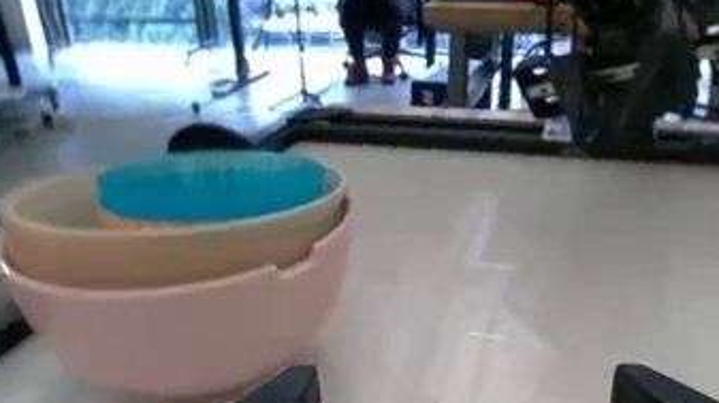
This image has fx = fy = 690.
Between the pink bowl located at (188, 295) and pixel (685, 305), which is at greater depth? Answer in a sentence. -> That's pixel (685, 305).
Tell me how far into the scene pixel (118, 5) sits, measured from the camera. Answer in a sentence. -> Pixel (118, 5) sits about 4918 millimetres away.
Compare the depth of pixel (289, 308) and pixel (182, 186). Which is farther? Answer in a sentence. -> Pixel (182, 186) is further away.
